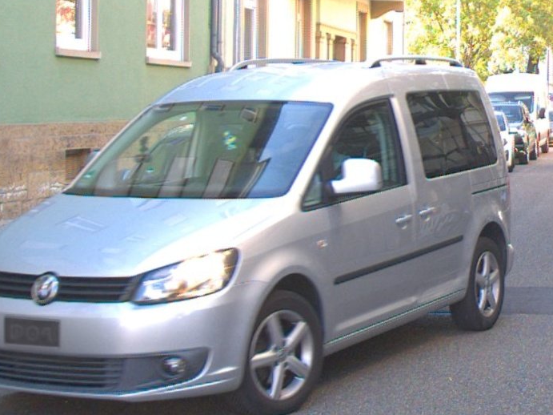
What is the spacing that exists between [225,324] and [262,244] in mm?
429

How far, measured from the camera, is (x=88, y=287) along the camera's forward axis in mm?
6477

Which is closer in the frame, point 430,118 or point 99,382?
point 99,382

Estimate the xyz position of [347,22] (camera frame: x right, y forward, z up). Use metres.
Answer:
(1.81, 33.36, 4.55)

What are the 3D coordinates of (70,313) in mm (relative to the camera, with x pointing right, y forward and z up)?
(-992, 6636, -487)

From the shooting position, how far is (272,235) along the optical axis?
6676 millimetres

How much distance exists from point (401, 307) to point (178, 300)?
179 centimetres

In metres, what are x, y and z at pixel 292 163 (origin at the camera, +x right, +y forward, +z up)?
(0.11, 8.91, 0.29)

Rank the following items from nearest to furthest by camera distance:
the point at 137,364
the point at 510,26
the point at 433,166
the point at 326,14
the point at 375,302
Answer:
the point at 137,364 < the point at 375,302 < the point at 433,166 < the point at 326,14 < the point at 510,26

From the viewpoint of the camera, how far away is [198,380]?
21.0 ft

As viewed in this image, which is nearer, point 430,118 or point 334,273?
point 334,273

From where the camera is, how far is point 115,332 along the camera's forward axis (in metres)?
6.34

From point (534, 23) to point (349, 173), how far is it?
50339 mm

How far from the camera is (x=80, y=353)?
6.65 m

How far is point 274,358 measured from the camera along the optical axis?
6.58 metres

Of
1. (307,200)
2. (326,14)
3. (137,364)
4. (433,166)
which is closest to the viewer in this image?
(137,364)

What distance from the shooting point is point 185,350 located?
6.41 metres

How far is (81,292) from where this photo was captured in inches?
261

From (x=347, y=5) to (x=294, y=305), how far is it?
27.1 m

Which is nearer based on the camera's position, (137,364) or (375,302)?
(137,364)

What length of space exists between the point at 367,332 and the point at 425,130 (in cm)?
139

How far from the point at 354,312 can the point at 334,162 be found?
1.37 meters

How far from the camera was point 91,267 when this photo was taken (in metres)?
6.69
